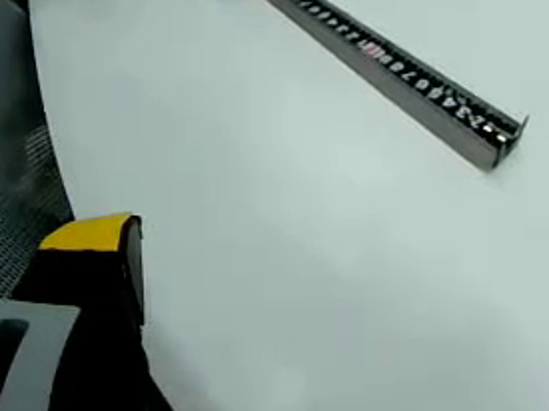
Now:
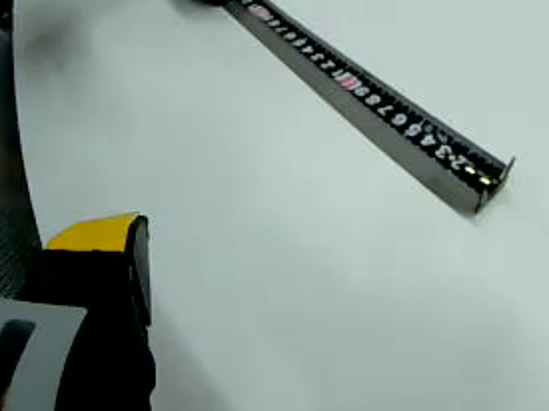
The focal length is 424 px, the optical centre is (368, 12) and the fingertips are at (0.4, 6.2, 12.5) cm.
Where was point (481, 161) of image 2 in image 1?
[498, 121]
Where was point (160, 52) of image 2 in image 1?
[182, 26]
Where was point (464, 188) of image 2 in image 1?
[483, 145]
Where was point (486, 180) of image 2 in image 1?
[502, 137]
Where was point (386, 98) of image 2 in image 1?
[408, 65]
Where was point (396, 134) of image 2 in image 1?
[420, 97]
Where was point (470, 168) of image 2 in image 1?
[487, 127]
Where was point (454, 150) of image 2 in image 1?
[472, 111]
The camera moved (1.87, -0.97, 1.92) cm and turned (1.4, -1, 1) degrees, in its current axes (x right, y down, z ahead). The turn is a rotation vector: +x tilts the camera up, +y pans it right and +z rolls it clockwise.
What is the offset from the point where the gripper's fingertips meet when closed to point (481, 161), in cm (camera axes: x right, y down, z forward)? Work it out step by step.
Match in image 1: (498, 121)
Lens distortion: too large to triangulate
Estimated depth ≈ 18.4 cm
Right of the camera ≈ 5.3 cm
Down from the camera ≈ 6.9 cm
Offset = (right, down, depth) - fingertips = (5.3, 6.9, 18.4) - (0.4, 6.2, 12.5) = (4.9, 0.7, 5.9) cm
Would the fingertips close on that exact spot? no
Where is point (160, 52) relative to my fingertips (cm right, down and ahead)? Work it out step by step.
Match in image 1: (182, 26)
Lens distortion: too large to triangulate
Estimated depth ≈ 27.0 cm
Right of the camera ≈ -14.5 cm
Down from the camera ≈ 2.8 cm
Offset = (right, down, depth) - fingertips = (-14.5, 2.8, 27.0) - (0.4, 6.2, 12.5) = (-14.9, -3.4, 14.5) cm
Would the fingertips close on that exact spot? no
